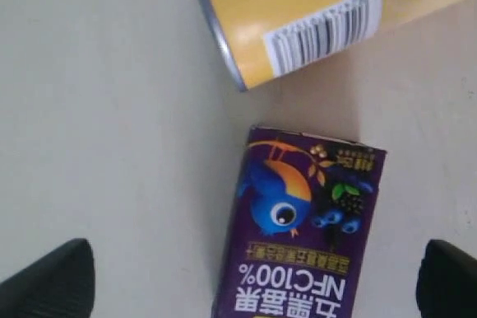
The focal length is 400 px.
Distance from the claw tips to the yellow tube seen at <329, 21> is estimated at 7.5 centimeters.
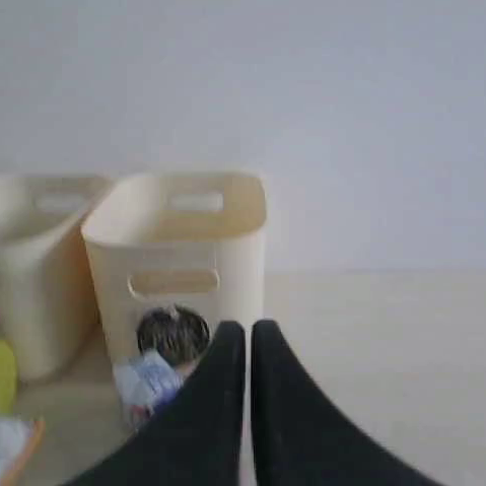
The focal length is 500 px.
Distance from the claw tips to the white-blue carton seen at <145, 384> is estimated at 31.6 centimeters.
